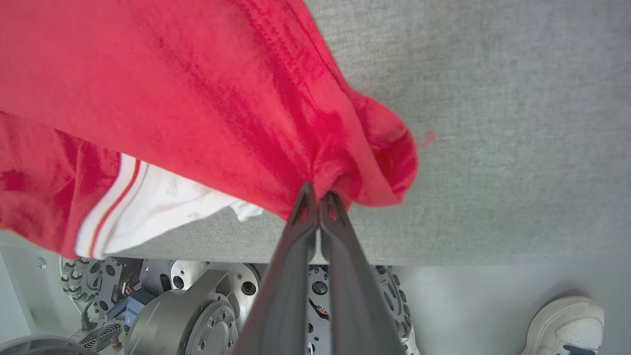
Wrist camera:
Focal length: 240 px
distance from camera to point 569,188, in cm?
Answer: 11.5
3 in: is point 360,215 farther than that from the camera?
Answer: yes
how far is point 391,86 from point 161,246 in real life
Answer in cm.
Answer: 19.6
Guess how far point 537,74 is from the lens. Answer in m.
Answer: 0.100
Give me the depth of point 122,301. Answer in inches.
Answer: 19.9
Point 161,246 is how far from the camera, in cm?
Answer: 18.4
